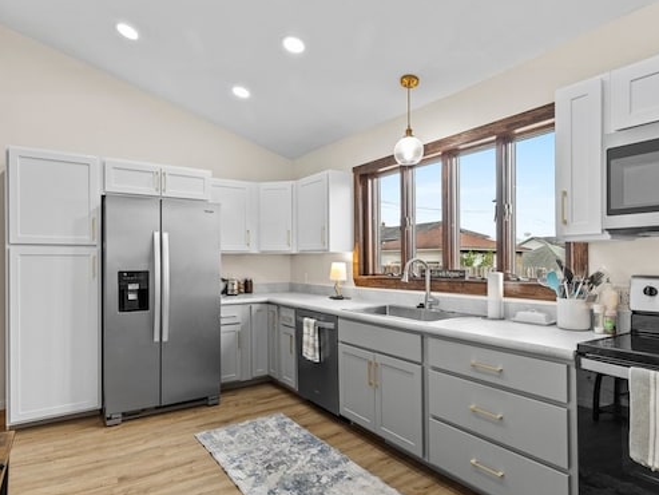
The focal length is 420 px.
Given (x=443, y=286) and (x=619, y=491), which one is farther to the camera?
(x=443, y=286)

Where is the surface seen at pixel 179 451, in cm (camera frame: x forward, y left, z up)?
(268, 100, -136)

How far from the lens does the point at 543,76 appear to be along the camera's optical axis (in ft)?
8.78

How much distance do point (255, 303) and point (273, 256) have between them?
1.00 meters

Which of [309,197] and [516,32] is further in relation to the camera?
[309,197]

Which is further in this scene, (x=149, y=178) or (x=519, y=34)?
(x=149, y=178)

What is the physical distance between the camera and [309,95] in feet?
12.0

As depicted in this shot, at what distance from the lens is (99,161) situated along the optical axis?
127 inches

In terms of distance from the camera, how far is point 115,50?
3568 mm

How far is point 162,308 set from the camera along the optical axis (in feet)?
10.7

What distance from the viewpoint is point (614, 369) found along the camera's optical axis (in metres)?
1.67

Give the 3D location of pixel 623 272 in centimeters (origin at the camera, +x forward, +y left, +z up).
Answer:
(228, -151, -13)

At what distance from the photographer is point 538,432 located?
1.92 m

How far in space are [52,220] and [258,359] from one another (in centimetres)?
217

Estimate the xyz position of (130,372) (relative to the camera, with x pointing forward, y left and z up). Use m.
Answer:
(3.18, 1.59, -1.00)

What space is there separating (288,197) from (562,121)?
2776 mm

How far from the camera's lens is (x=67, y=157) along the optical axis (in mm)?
3086

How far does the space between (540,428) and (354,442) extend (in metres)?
1.35

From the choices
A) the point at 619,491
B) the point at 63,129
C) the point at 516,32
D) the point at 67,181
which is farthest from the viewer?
the point at 63,129

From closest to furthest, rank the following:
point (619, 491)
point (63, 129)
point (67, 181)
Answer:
point (619, 491) → point (67, 181) → point (63, 129)

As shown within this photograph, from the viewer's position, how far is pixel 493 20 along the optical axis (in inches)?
98.1

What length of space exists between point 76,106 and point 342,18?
2715 mm

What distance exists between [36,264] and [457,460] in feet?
10.3
